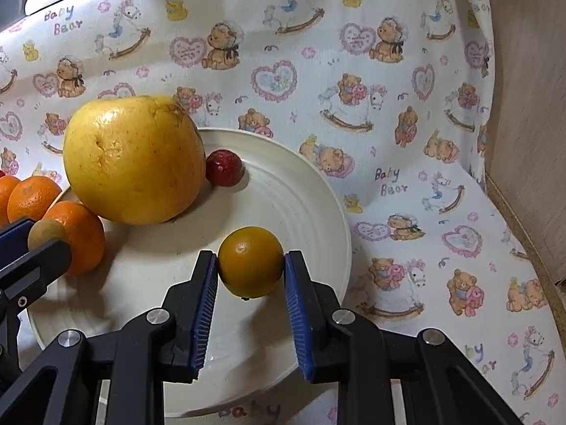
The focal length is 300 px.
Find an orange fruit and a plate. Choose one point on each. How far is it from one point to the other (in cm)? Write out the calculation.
Orange fruit: at (251, 261), depth ≈ 11.5 cm
Plate: at (329, 214), depth ≈ 16.9 cm
Gap in the image plane ≈ 4.7 cm
Depth gap = 16.9 - 11.5 = 5.4 cm
Total distance = √(gap in the image plane² + depth gap²) = √(4.7² + 5.4²) = 7.2 cm
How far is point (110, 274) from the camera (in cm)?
16.7
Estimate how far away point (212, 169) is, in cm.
20.9
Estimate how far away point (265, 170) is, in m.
0.211
